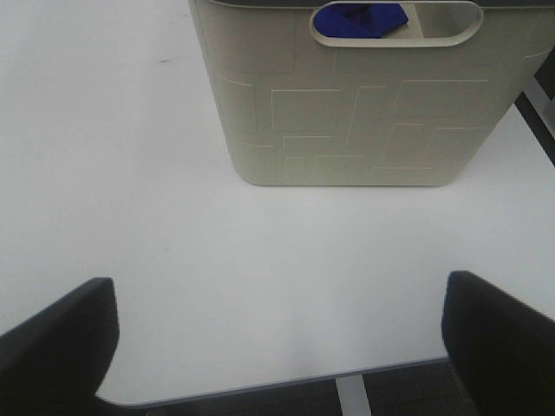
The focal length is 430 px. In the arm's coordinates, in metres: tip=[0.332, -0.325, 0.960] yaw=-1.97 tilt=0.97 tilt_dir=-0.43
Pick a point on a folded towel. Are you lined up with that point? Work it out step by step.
Folded towel: at (360, 19)
Going straight down, the gripper lands: below the image
Offset right in the image ≈ 0.105 m
Offset up in the image ≈ 0.385 m
Image right, in the arm's axes = (cos(yaw), sin(yaw)) = (cos(-1.97), sin(-1.97)) = (-0.389, -0.921)
Image up, in the arm's axes = (-sin(yaw), cos(yaw)) = (0.921, -0.389)
Move = offset right × image right + offset up × image up = 0.105 × (-0.389, -0.921) + 0.385 × (0.921, -0.389) = (0.314, -0.246) m
Target = tip + move = (0.332, -0.325) + (0.314, -0.246) = (0.646, -0.571) m
Distance to move = √(0.314² + (-0.246)²) = 0.399 m
Lined up (within 0.02 m)? 0.399 ≥ 0.02, so no
